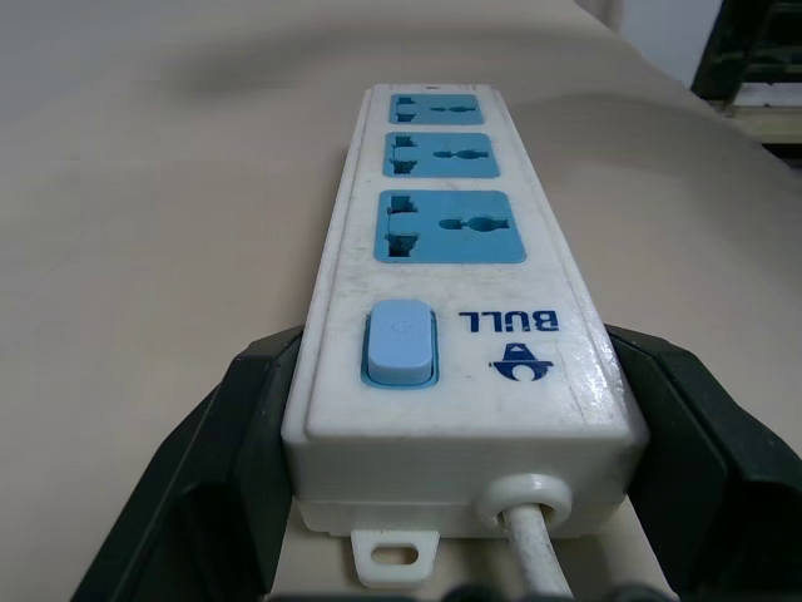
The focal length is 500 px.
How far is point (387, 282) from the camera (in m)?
0.096
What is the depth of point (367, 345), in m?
0.082
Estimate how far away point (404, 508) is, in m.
0.082
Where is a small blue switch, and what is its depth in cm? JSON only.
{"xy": [399, 331], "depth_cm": 8.2}
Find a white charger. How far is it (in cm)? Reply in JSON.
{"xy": [460, 398], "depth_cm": 7.6}
